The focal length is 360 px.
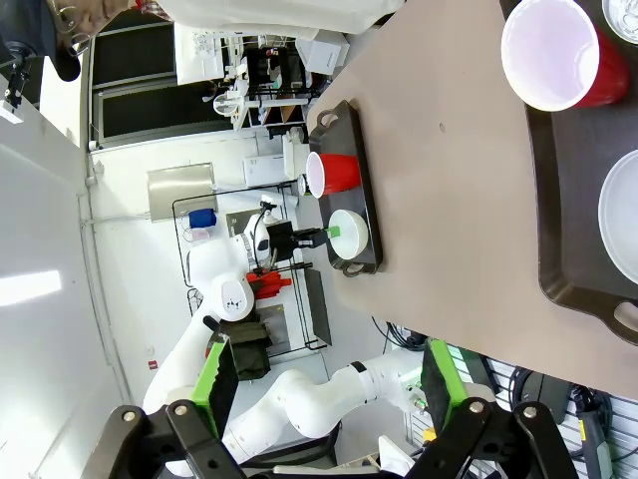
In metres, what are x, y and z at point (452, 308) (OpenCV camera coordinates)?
(0.222, 0.105, 0.575)

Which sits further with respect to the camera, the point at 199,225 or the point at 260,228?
the point at 199,225

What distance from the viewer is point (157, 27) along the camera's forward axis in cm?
367.1

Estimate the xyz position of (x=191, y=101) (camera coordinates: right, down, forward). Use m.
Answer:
(-1.527, -1.732, 3.897)

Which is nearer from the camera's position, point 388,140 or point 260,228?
point 388,140

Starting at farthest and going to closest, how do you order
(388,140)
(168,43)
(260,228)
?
(168,43) > (260,228) > (388,140)

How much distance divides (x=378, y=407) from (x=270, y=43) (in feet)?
10.948

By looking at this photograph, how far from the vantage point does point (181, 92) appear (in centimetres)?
385.6

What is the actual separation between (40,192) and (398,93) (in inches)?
130.96

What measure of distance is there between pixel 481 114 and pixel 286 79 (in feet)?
8.956

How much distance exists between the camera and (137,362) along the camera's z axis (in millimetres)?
3872

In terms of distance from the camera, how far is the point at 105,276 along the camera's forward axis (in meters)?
3.722

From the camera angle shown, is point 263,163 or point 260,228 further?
point 263,163

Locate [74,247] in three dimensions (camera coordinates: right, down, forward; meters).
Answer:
(-2.539, 0.015, 3.140)

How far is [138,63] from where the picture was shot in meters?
3.683

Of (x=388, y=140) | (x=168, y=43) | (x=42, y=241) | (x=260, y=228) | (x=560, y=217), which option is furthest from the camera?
(x=168, y=43)

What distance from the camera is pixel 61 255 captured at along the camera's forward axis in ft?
9.368

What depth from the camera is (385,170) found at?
0.697 metres

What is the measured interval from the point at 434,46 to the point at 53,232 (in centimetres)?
351.0

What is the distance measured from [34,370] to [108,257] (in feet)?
6.110

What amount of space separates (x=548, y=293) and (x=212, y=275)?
0.596 metres

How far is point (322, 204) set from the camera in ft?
3.329

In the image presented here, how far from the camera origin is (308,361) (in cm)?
479.9
